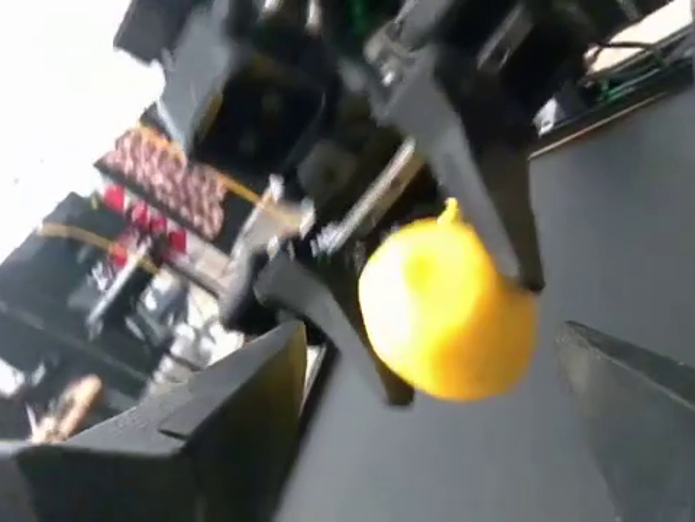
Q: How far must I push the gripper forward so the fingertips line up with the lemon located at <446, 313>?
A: 1.9 cm
